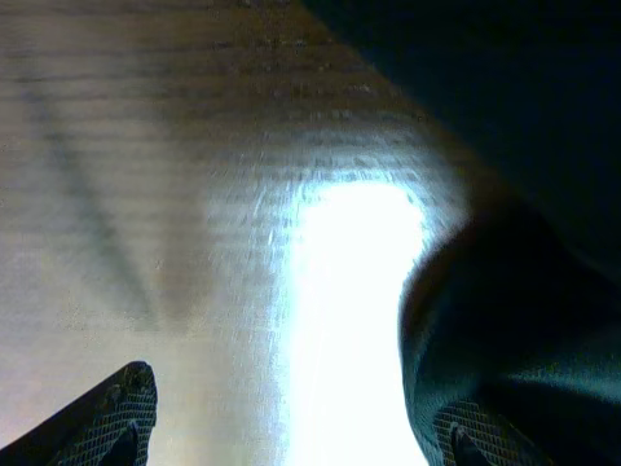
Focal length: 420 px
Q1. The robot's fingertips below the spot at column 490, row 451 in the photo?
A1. no

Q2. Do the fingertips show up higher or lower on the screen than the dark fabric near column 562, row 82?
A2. lower

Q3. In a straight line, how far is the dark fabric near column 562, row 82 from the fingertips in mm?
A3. 76

